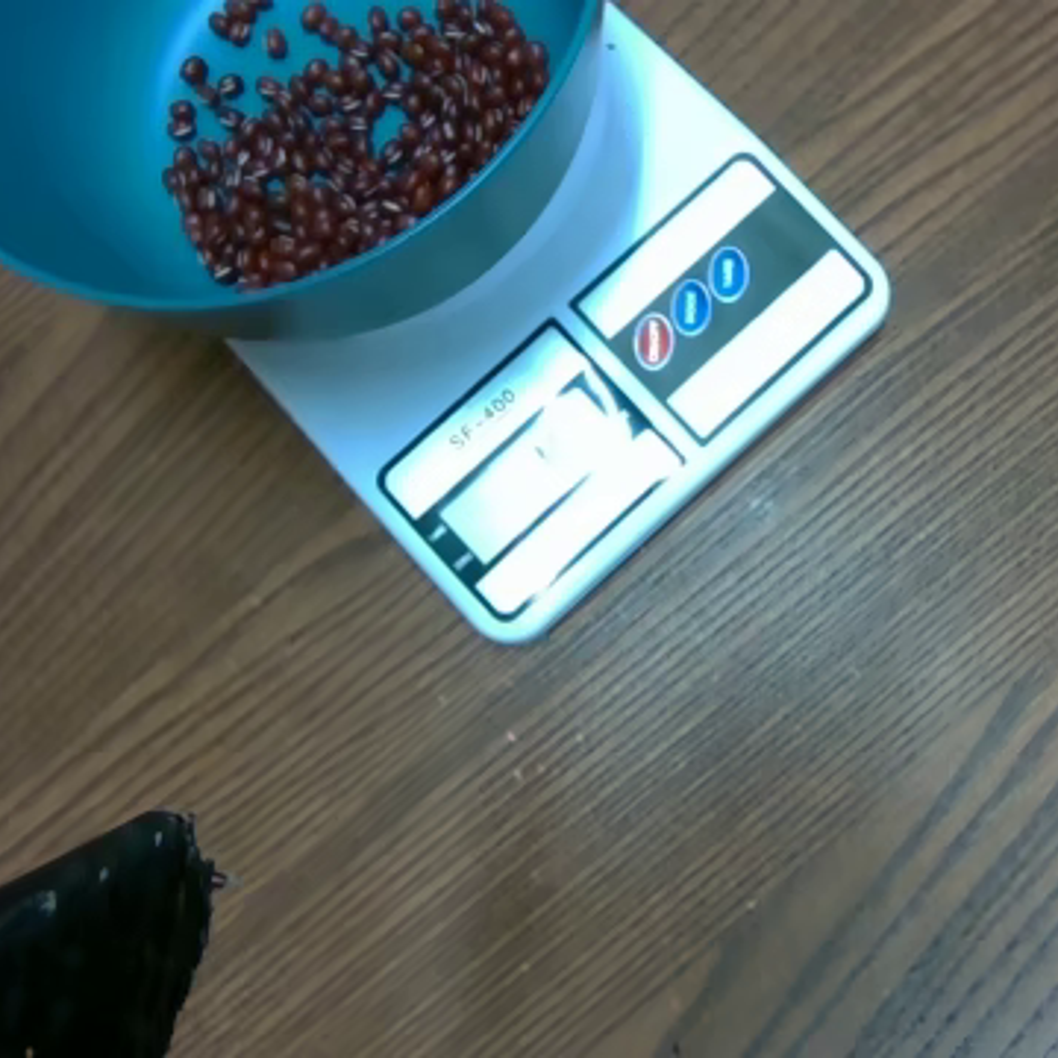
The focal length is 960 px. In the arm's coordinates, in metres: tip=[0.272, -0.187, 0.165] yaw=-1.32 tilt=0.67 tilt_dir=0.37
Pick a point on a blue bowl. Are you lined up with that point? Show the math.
Blue bowl: pixel (24, 89)
Going straight down, the gripper lands at: (723, 782)
Offset right in the image ≈ -0.173 m
Offset up in the image ≈ 0.168 m
Image right, in the arm's axes = (cos(yaw), sin(yaw)) = (cos(-1.32), sin(-1.32)) = (0.248, -0.969)
Image up, in the arm's axes = (-sin(yaw), cos(yaw)) = (0.969, 0.248)
Move = offset right * image right + offset up * image up = -0.173 * (0.248, -0.969) + 0.168 * (0.969, 0.248) = (0.120, 0.209) m
Target = tip + move = (0.272, -0.187) + (0.120, 0.209) = (0.392, 0.022) m
Distance to move = sqrt(0.120^2 + 0.209^2) = 0.241 m
Lined up (within 0.02 m)? 0.241 >= 0.02, so no
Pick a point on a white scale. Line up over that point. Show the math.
White scale: pixel (533, 415)
Going straight down, the gripper lands at: (723, 782)
Offset right in the image ≈ -0.052 m
Offset up in the image ≈ 0.098 m
Image right, in the arm's axes = (cos(yaw), sin(yaw)) = (cos(-1.32), sin(-1.32)) = (0.248, -0.969)
Image up, in the arm's axes = (-sin(yaw), cos(yaw)) = (0.969, 0.248)
Move = offset right * image right + offset up * image up = -0.052 * (0.248, -0.969) + 0.098 * (0.969, 0.248) = (0.082, 0.075) m
Target = tip + move = (0.272, -0.187) + (0.082, 0.075) = (0.354, -0.112) m
Distance to move = sqrt(0.082^2 + 0.075^2) = 0.111 m
Lined up before the move (within 0.02 m)? 0.111 >= 0.02, so no
